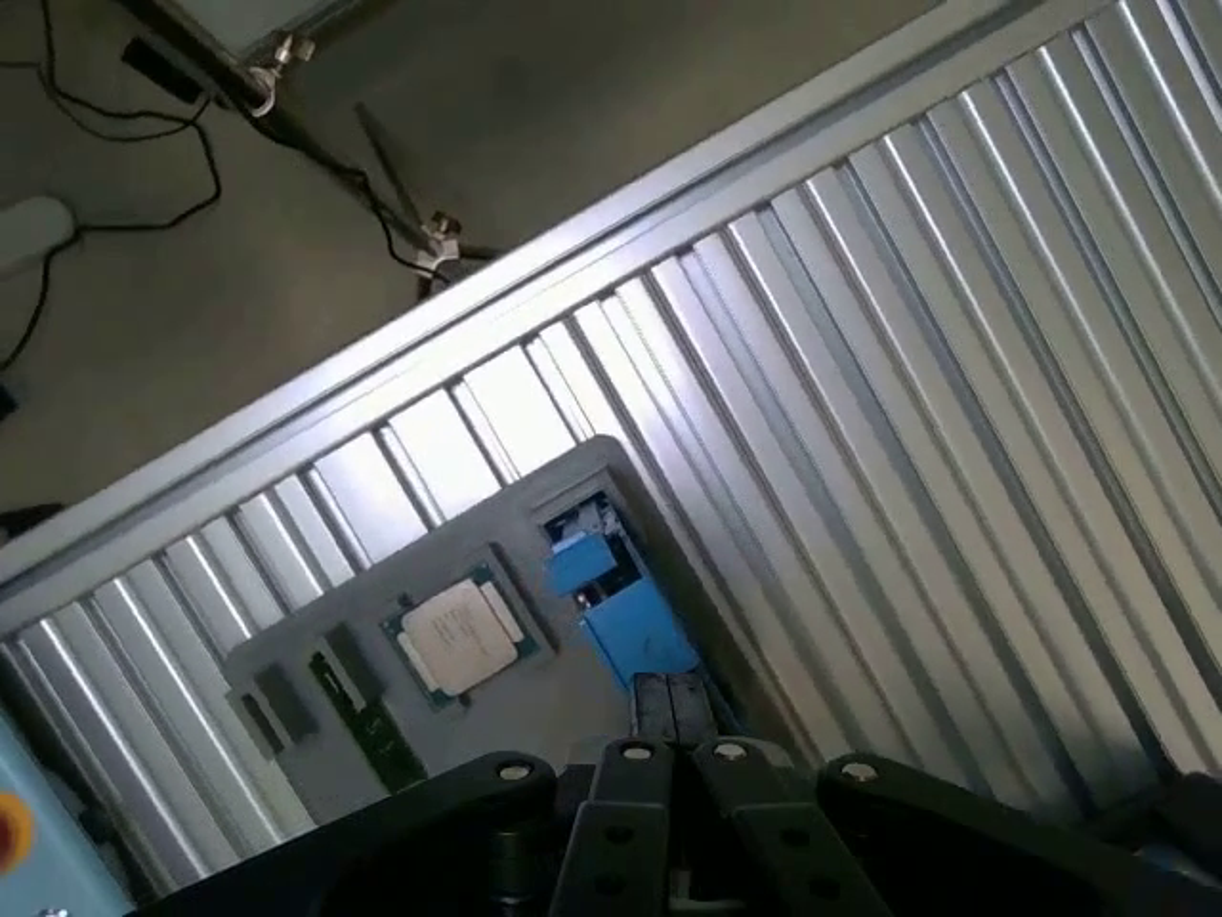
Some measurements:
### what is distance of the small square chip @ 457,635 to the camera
About 32.5 cm

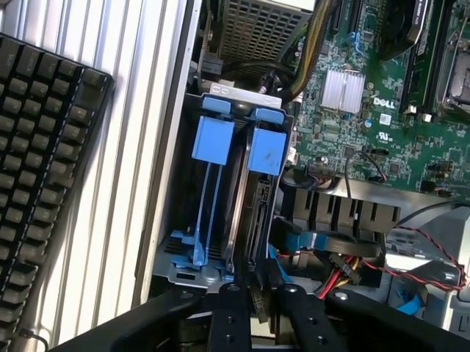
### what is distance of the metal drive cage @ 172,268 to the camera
About 19.4 cm

